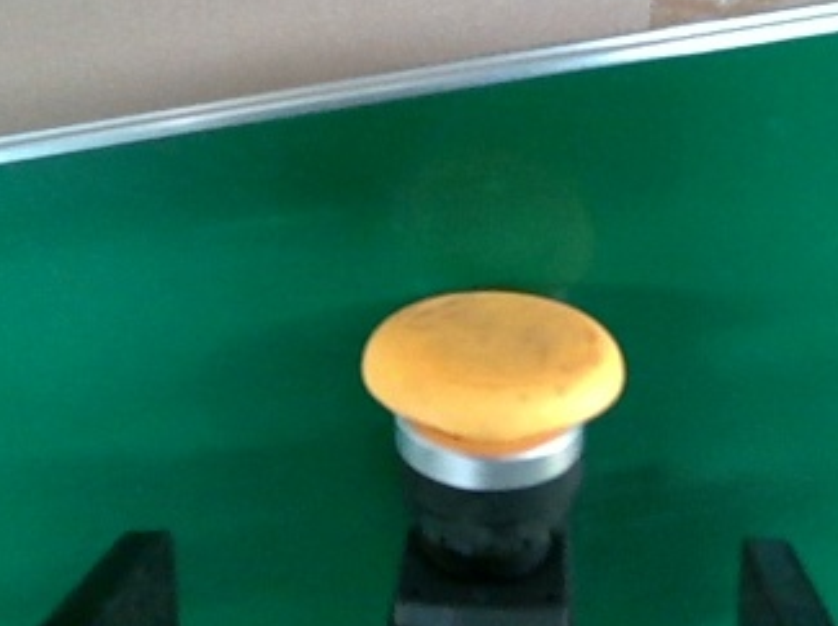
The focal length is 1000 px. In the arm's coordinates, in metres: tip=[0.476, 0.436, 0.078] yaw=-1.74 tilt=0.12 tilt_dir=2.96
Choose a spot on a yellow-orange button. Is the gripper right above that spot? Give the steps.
Yellow-orange button: at (483, 511)
Going straight down, the gripper lands at: (466, 567)
Error right in the image ~ 0.003 m
Error up in the image ~ 0.017 m
Image right, in the arm's axes = (cos(yaw), sin(yaw)) = (cos(-1.74), sin(-1.74)) = (-0.168, -0.986)
Image up, in the arm's axes = (-sin(yaw), cos(yaw)) = (0.986, -0.168)
Move = error right * image right + error up * image up = 0.003 * (-0.168, -0.986) + 0.017 * (0.986, -0.168) = (0.016, -0.006) m
Goal = tip + move = (0.476, 0.436) + (0.016, -0.006) = (0.492, 0.430) m
Distance to move = sqrt(0.016**2 + (-0.006)**2) = 0.017 m
Lined up (within 0.02 m)? 0.017 < 0.02, so yes
